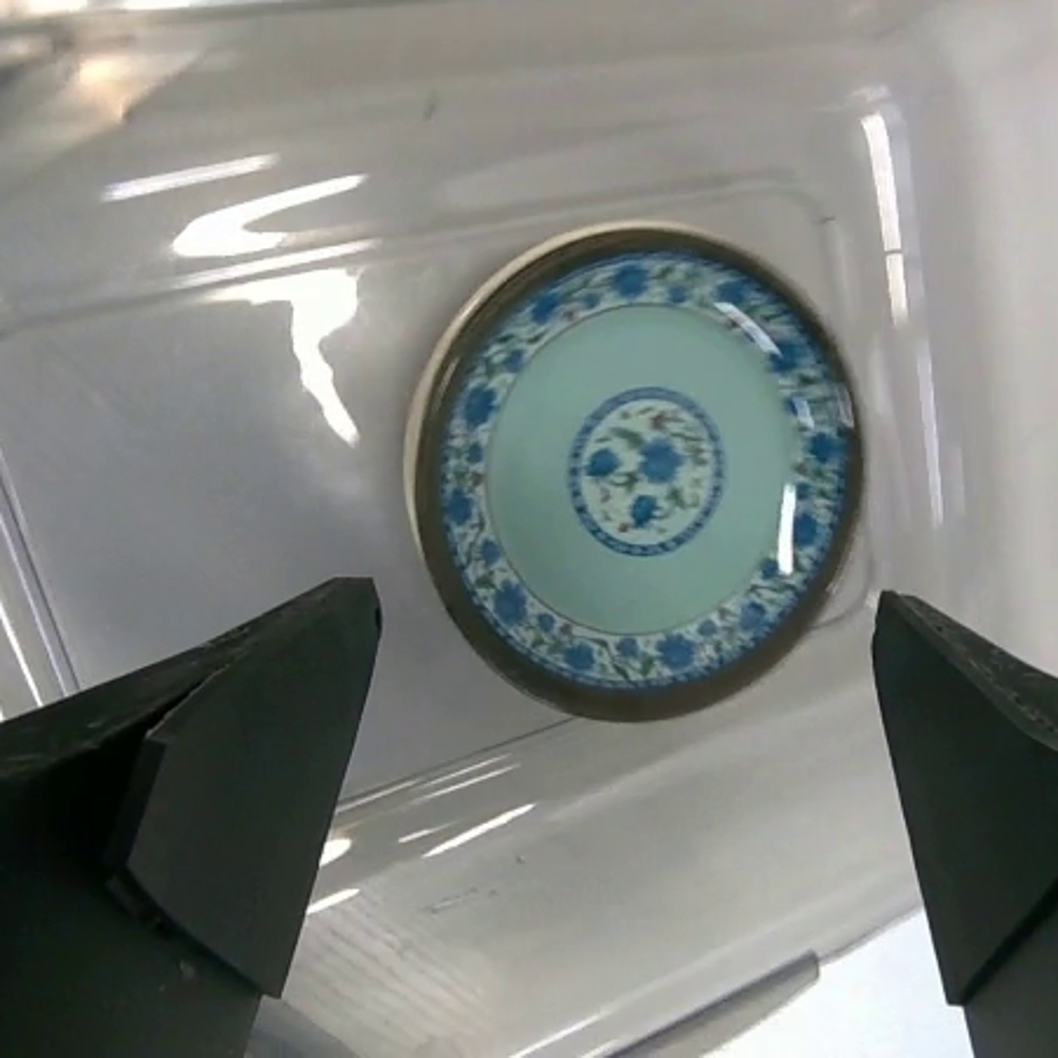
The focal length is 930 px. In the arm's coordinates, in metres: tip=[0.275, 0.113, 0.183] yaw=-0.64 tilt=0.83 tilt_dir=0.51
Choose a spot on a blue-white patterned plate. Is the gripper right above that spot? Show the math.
Blue-white patterned plate: at (634, 453)
Going straight down, the gripper lands at: (455, 503)
Error right in the image ≈ 0.058 m
Error up in the image ≈ 0.012 m
Image right, in the arm's axes = (cos(yaw), sin(yaw)) = (cos(-0.64), sin(-0.64)) = (0.802, -0.597)
Image up, in the arm's axes = (-sin(yaw), cos(yaw)) = (0.597, 0.802)
Move = error right · image right + error up · image up = 0.058 · (0.802, -0.597) + 0.012 · (0.597, 0.802) = (0.054, -0.025) m
Goal = tip + move = (0.275, 0.113) + (0.054, -0.025) = (0.329, 0.088) m
Length of the move = √(0.054² + (-0.025)²) = 0.060 m
Lined up (within 0.02 m)? 0.060 ≥ 0.02, so no
